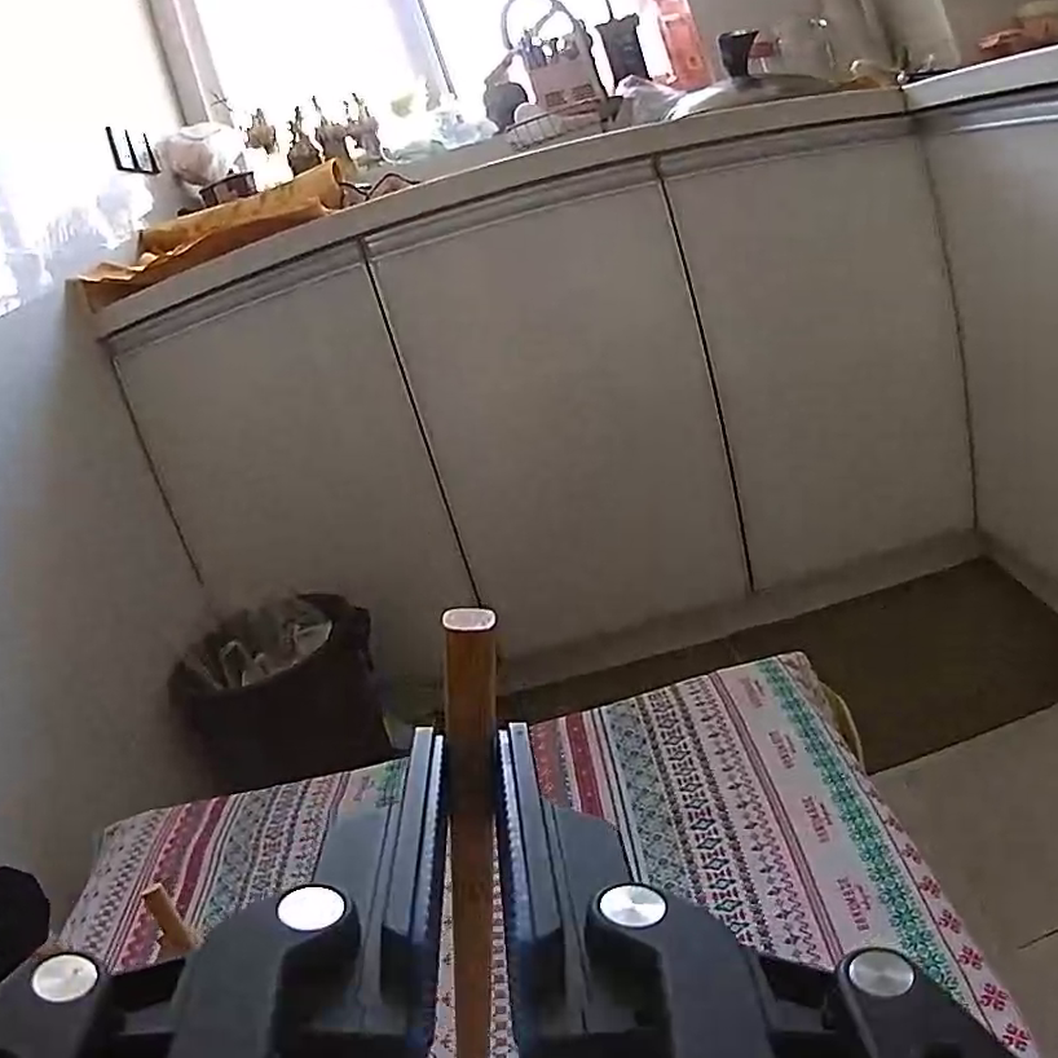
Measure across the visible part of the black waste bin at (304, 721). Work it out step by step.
Real size ≈ 26.7 cm
Opposite edges: (180, 712), (372, 671)
Apparent size = √((372 − 180)² + (712 − 671)²) = 196 px
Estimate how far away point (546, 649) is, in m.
1.239
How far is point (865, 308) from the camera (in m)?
1.011
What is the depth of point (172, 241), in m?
1.227
